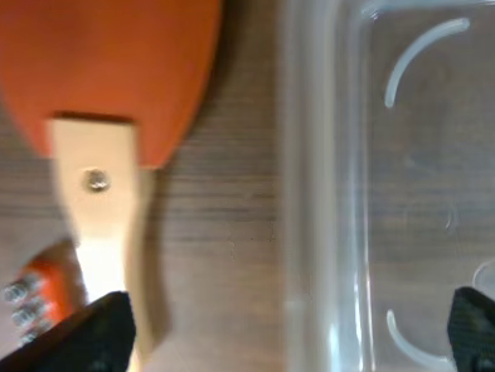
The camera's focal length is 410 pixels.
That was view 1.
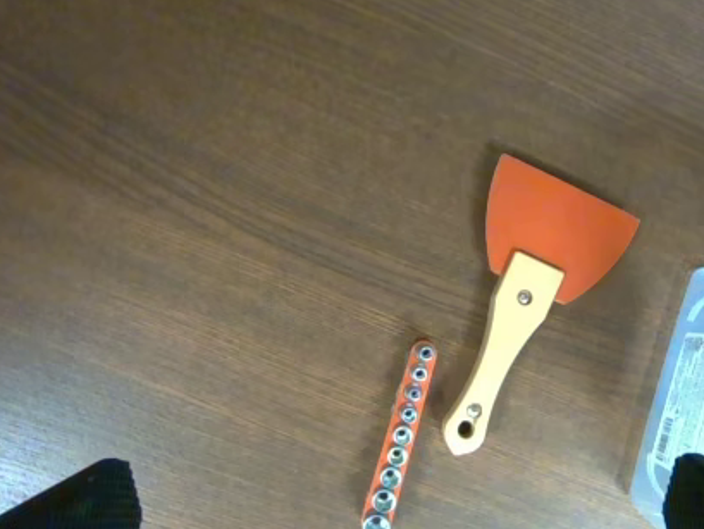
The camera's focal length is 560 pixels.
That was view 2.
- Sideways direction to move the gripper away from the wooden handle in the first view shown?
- Right
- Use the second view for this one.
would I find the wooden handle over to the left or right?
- Right
